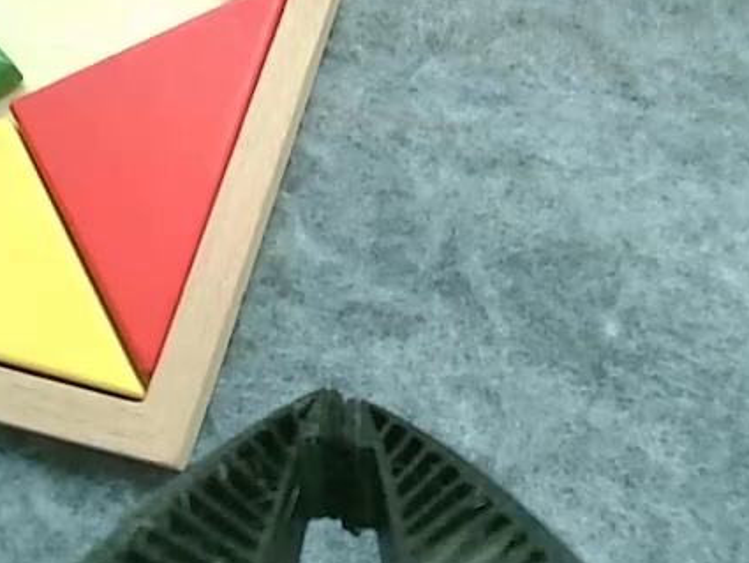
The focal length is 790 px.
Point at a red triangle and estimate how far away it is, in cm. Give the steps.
Position in the image: (131, 138)
Endpoints: (12, 106), (221, 181)
Span in pixels = sqrt((221 - 12)^2 + (181 - 106)^2) = 222 px
Actual span: about 4.7 cm
Depth = focal length * actual span / span in pixels = 790 * 4.7 / 222 = 16.7 cm
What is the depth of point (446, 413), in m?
0.158
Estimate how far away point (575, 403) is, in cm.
15.9
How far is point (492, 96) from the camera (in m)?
0.183
